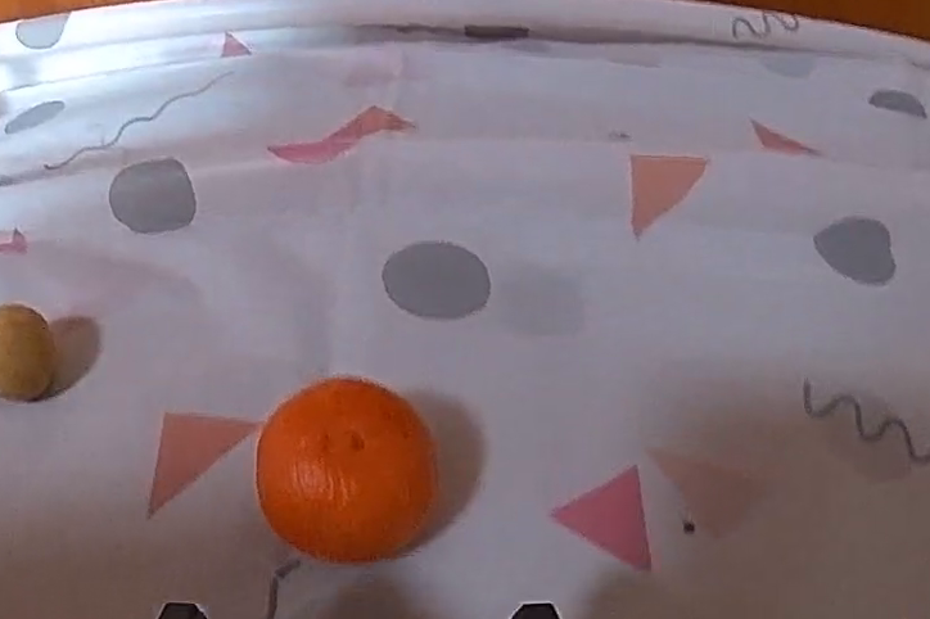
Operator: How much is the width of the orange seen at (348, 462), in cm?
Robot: 3.7 cm
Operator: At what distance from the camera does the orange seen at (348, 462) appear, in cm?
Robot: 15.3 cm
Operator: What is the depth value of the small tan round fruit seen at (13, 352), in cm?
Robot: 20.4 cm
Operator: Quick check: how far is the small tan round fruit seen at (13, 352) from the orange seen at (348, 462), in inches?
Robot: 4.3 in
